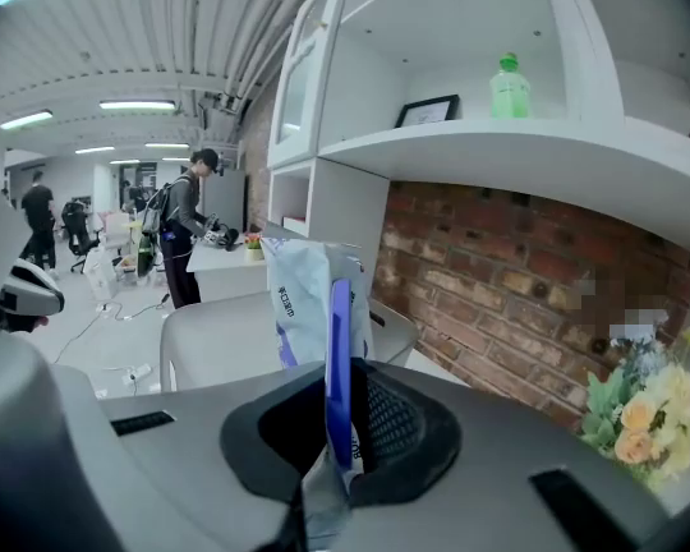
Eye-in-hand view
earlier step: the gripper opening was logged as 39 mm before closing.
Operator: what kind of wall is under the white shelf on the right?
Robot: a brick wall
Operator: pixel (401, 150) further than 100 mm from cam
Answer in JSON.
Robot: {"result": true}
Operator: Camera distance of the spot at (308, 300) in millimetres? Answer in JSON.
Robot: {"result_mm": 126}
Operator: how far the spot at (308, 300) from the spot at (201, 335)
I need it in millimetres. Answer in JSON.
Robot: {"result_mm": 301}
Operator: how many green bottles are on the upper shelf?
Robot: just one
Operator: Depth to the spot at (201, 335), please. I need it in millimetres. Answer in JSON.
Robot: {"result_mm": 294}
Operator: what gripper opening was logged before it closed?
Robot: the gripper opening was logged as 39 mm.
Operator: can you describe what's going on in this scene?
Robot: a pale blue packet is up close in front of the gripper, in a bright indoor room with white shelving and a brick wall. a person in a cap and backpack stands at a white counter further back, with other people and chairs behind. there are also some flowers on the right.
